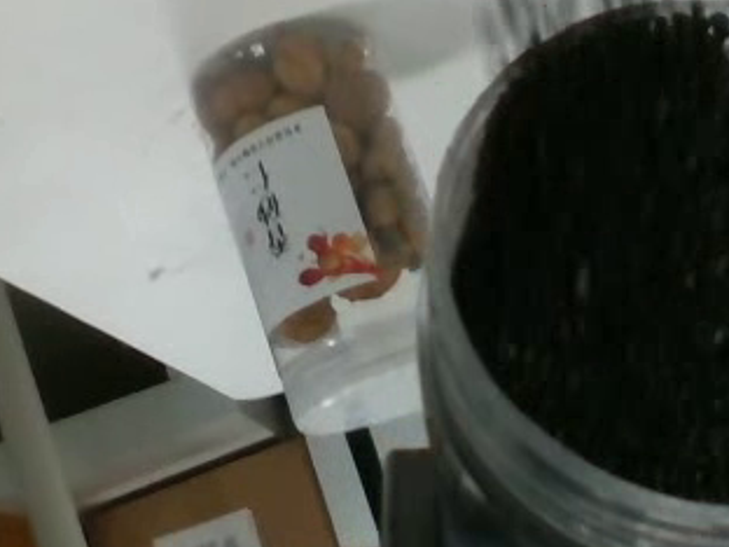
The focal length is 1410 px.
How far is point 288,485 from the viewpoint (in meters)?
1.356

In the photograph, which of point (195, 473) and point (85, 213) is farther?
point (195, 473)

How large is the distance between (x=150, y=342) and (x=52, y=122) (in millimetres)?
258

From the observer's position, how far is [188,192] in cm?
54.4

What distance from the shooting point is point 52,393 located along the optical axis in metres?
1.462

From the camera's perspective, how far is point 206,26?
432 mm

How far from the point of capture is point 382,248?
16.78 inches

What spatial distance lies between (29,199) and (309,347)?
0.139 metres

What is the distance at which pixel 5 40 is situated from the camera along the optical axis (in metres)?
0.405

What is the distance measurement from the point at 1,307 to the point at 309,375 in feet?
2.880

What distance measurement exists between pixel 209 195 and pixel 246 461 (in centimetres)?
84.6

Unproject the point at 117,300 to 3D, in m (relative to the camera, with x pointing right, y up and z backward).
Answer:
(-0.108, -0.012, -0.628)

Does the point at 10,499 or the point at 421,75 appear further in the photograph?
the point at 10,499

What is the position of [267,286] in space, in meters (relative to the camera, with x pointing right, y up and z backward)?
(-0.030, -0.004, -0.434)

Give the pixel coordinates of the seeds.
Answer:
(632,251)

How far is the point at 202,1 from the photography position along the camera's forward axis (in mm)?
417

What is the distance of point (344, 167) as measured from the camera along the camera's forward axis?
17.00 inches

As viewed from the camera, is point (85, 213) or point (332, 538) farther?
point (332, 538)
